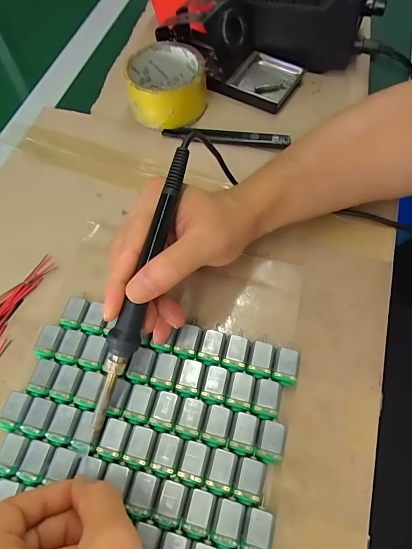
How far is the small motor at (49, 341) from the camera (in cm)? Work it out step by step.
Endpoints: (55, 325), (41, 358)
Actual size ≈ 2.9 cm
Apparent size = √((55 − 41)² + (358 − 325)²) = 36 px
Focal length ≈ 370 px
Depth = focal length × actual size ÷ apparent size = 370 × 2.9 ÷ 36 = 29.8 cm
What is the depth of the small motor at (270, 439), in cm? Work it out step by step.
Endpoints: (274, 421), (266, 463)
Actual size ≈ 3.1 cm
Apparent size = √((274 − 266)² + (463 − 421)²) = 43 px
Depth = focal length × actual size ÷ apparent size = 370 × 3.1 ÷ 43 = 26.7 cm
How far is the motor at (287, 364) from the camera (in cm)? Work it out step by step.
Endpoints: (290, 349), (283, 385)
Actual size ≈ 2.9 cm
Apparent size = √((290 − 283)² + (385 − 349)²) = 37 px
Depth = focal length × actual size ÷ apparent size = 370 × 2.9 ÷ 37 = 29.0 cm
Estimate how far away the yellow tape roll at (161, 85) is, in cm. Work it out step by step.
Endpoints: (166, 41), (166, 128)
Actual size ≈ 9.7 cm
Apparent size = 128 − 41 = 87 px
Depth = focal length × actual size ÷ apparent size = 370 × 9.7 ÷ 87 = 41.3 cm
